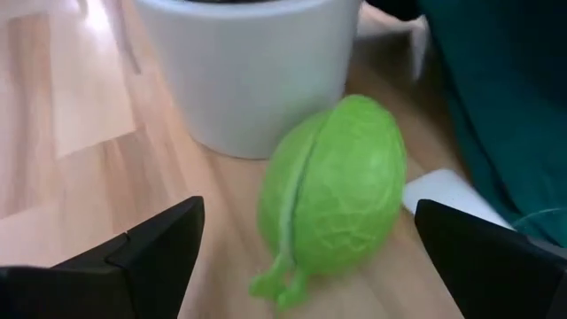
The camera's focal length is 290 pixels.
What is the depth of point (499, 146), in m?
0.127
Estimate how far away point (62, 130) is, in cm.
17.1
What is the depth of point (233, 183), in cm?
14.5
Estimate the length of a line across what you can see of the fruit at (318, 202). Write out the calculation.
True span ≈ 4.8 cm
Edge pixels: (260, 194), (397, 214)
Span in the image = sqrt((397 - 260)^2 + (214 - 194)^2) = 138 px
